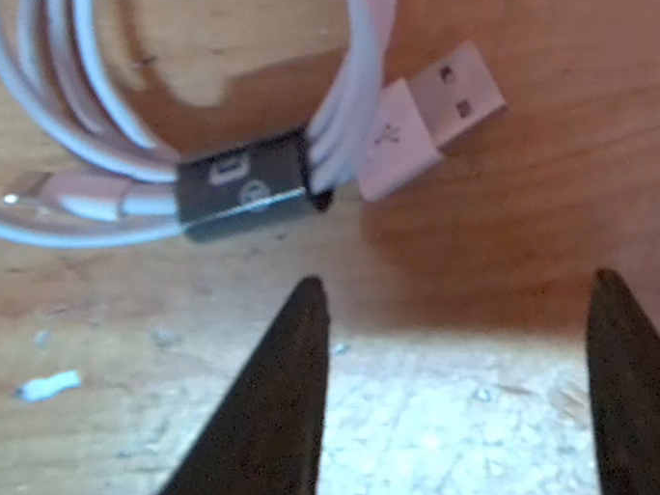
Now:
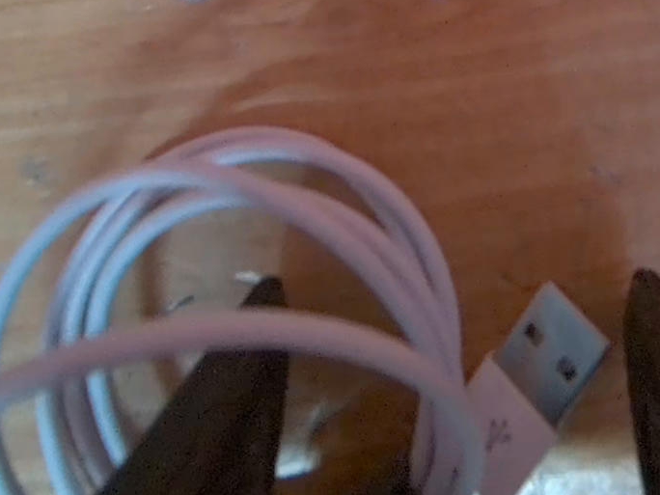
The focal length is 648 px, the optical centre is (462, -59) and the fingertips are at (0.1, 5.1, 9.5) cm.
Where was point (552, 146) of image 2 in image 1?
out of view
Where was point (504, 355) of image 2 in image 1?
[415, 82]
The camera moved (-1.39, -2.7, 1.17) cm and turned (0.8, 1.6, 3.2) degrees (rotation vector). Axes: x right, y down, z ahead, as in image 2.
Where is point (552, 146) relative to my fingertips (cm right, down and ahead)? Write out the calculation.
Same point in image 1: out of view, so can't triangulate
Estimated depth ≈ 9.9 cm
Right of the camera ≈ 1.4 cm
Down from the camera ≈ 2.9 cm
From the fingertips = (right, down, depth) - fingertips = (1.4, 2.9, 9.9) - (0.1, 5.1, 9.5) = (1.3, -2.2, 0.4) cm
Would closing now pinch that exact spot? maybe
